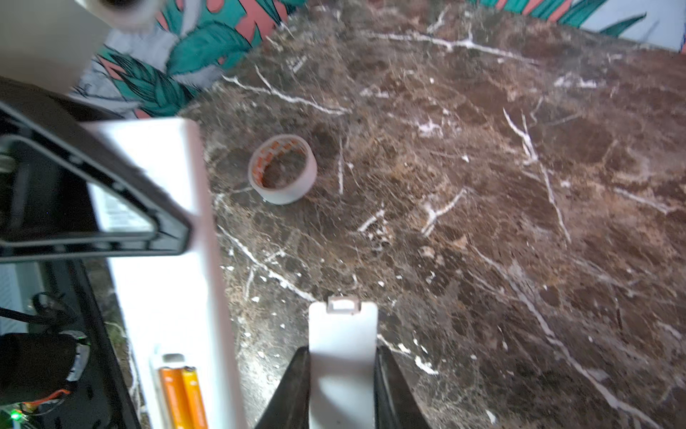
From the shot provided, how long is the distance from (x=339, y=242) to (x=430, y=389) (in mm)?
158

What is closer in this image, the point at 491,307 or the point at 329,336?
the point at 329,336

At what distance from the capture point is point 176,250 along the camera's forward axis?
0.354 ft

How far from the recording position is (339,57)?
0.417m

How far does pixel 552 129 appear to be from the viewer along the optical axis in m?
0.283

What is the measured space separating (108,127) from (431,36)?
44.8 cm

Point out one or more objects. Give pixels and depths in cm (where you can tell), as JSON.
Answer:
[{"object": "small tape ring", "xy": [282, 169]}, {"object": "remote", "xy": [167, 260], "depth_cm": 11.4}, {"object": "batteries", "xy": [183, 397], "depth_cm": 12.7}, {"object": "flat white battery cover", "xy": [343, 341], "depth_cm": 8.4}]

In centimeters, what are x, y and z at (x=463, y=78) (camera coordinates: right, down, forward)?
(17.4, -19.0, 34.0)

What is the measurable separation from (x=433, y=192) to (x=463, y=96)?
0.148 metres

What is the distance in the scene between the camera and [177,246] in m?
0.107

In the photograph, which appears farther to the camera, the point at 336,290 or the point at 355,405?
the point at 336,290

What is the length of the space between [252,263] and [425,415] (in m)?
0.231

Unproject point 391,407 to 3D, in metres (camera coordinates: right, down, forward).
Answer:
(0.013, 0.045, 0.063)

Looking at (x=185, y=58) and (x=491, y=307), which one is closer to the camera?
(x=491, y=307)

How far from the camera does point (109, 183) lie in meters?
0.099

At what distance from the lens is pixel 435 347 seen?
224 mm

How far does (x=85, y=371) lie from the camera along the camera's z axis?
27.9 centimetres

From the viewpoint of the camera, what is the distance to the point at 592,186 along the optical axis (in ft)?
0.819
